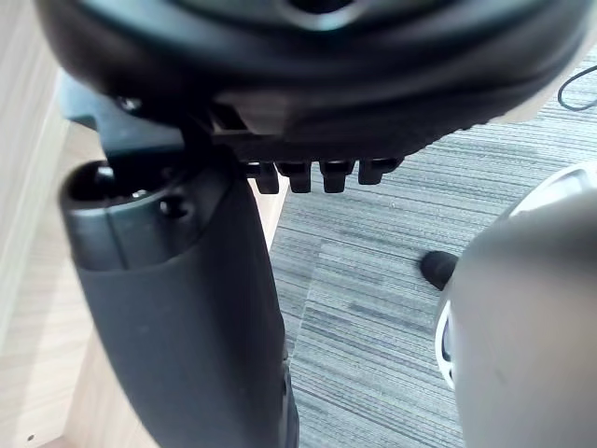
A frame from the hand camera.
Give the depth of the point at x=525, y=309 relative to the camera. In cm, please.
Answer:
It's roughly 8.7 cm from the lens.
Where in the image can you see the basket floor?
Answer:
I don't see any basket floor in this image.
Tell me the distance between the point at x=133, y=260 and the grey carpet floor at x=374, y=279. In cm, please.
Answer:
They're about 56.0 cm apart.
